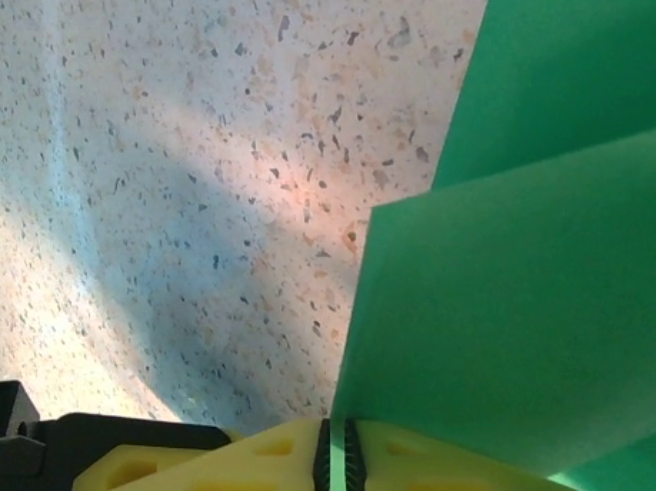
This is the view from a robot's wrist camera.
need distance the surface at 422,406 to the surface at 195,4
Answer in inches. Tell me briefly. Around 3.8 inches, point to point.
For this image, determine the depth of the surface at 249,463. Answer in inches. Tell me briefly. 2.9 inches.
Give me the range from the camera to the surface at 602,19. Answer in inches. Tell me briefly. Close to 2.7 inches.
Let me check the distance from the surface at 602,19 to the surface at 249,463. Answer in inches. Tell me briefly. approx 2.8 inches
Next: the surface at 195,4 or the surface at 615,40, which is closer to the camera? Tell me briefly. Going with the surface at 615,40.
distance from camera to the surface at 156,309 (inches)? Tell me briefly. 6.8 inches.
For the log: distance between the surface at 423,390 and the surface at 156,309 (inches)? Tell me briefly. 4.5 inches
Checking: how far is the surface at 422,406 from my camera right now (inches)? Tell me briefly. Estimated at 3.2 inches.
